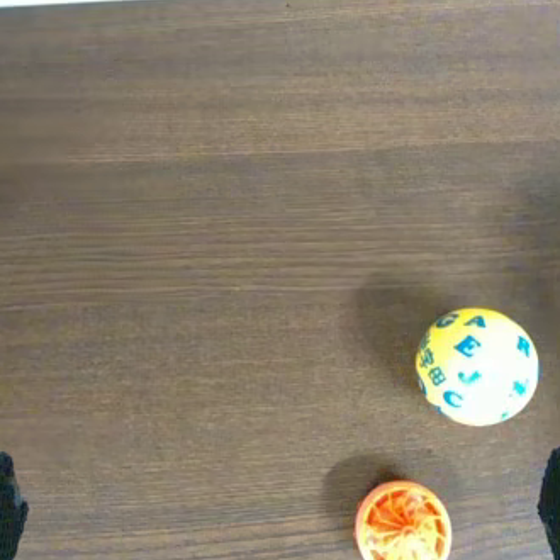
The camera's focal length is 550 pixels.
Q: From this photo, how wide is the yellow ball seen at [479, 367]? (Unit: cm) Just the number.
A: 6.4
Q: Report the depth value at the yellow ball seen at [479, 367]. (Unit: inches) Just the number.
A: 11.4
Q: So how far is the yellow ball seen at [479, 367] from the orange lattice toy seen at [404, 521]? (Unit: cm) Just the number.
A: 9.3
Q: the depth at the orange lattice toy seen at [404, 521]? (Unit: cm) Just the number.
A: 29.8
